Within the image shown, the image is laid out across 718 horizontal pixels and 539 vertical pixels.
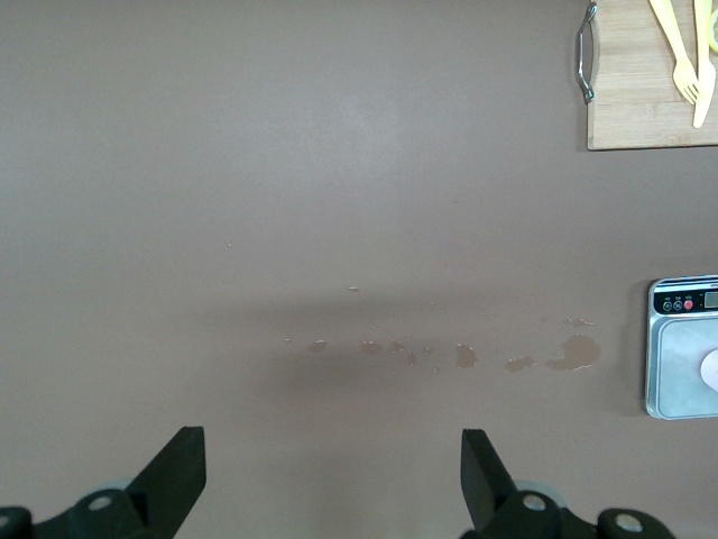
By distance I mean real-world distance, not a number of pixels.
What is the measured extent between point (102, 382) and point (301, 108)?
469 mm

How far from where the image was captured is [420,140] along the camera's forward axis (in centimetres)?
56.6

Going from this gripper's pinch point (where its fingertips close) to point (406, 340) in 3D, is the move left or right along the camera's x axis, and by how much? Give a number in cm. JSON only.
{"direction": "right", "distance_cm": 7.2}

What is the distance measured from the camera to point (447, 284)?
598 millimetres

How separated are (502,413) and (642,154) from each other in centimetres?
40.4

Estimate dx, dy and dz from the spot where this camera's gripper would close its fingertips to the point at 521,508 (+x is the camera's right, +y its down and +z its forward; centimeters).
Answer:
(4.8, -0.7, -6.2)

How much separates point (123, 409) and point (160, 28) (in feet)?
1.686

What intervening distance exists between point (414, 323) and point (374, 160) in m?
0.229

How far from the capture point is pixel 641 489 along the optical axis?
2.146 ft

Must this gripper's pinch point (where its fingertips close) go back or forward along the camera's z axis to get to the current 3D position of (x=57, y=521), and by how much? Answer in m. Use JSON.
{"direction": "back", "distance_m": 0.059}

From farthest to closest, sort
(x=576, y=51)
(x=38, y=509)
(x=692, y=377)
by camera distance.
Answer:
(x=38, y=509), (x=692, y=377), (x=576, y=51)

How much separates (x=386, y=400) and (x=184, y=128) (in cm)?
45.8

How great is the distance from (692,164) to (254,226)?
59.3 cm

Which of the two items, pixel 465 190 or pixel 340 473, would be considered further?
pixel 340 473

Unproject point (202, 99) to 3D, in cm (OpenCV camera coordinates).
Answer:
(-20.4, -22.3, 55.2)

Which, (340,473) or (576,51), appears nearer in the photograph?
(576,51)

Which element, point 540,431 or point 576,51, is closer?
point 576,51

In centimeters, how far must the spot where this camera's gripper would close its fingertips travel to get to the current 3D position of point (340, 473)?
53.0

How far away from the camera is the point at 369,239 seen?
0.586 m

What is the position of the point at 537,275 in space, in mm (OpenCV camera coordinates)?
(242, 2, 599)

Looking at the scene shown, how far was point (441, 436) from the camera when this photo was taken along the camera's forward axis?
2.081 ft

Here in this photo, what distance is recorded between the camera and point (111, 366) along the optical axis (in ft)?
1.993

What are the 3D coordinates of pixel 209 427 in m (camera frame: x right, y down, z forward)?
(-0.221, 0.220, 0.624)

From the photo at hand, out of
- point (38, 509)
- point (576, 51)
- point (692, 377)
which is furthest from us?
point (38, 509)

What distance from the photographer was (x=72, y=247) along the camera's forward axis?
0.579m

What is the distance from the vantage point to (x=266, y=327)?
0.603 m

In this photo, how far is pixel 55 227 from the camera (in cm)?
57.4
